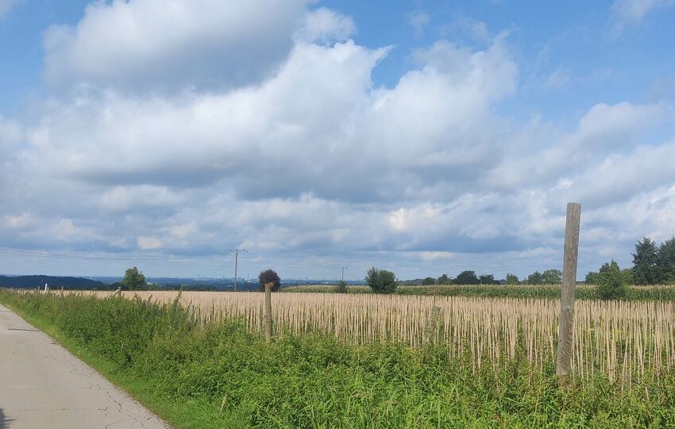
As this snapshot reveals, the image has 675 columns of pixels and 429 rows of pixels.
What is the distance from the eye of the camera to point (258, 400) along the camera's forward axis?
27.6 feet

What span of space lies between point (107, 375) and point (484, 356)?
8285mm

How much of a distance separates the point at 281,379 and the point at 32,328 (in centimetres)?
2189

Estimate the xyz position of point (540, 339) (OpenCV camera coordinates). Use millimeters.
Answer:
(4283, 2640, 12938)

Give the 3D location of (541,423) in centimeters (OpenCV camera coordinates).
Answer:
(225, 231, 677)

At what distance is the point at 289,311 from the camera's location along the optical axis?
72.3ft

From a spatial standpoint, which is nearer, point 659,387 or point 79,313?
point 659,387

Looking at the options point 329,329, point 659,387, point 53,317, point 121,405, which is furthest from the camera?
point 53,317

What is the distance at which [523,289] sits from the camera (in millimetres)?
50125

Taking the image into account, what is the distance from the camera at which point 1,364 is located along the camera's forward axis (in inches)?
584

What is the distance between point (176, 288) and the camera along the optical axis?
70.2 meters

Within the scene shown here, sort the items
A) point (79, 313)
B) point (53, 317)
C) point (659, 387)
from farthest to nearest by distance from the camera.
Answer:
point (53, 317) → point (79, 313) → point (659, 387)

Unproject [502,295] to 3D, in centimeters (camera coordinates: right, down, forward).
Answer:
(1321, 646, 4912)

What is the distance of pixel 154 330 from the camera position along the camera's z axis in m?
15.5

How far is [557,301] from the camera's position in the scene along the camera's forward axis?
22078 millimetres

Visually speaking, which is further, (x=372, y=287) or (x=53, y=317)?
(x=372, y=287)

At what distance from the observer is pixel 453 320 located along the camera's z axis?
54.4ft

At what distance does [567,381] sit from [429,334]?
13.9ft

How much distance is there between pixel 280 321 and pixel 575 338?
10647 millimetres

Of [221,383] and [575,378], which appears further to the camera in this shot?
[221,383]

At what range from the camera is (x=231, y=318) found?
22.7m

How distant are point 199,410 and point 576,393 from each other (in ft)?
18.4

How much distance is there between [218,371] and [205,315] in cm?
1588
